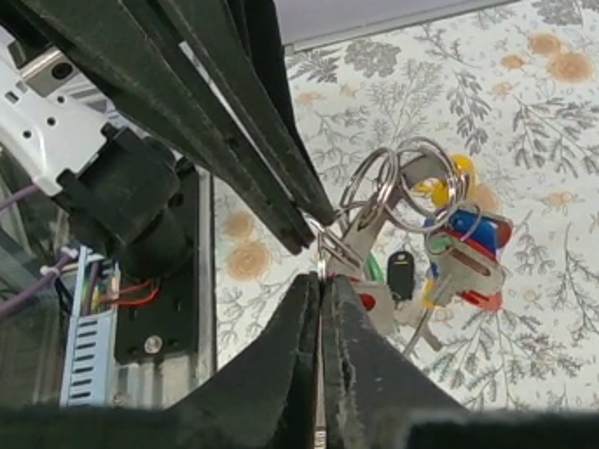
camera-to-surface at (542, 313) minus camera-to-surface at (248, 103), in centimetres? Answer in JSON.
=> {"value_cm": 36.4}
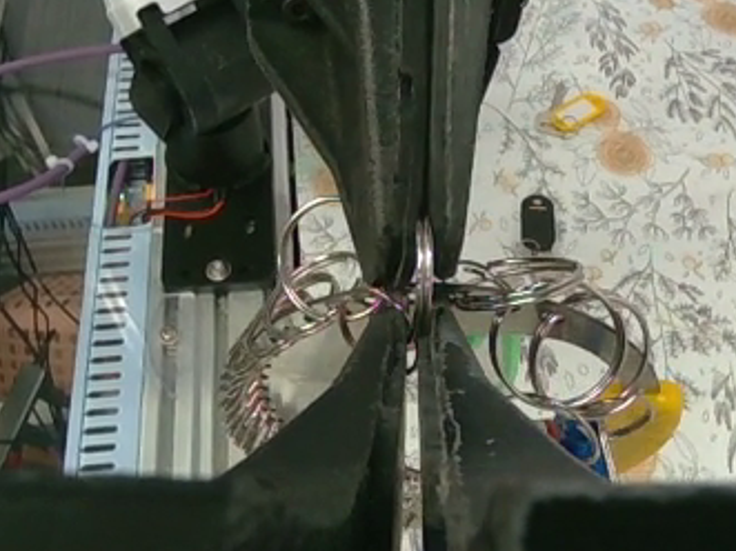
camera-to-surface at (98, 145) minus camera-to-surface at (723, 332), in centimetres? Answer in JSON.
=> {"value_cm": 8.3}
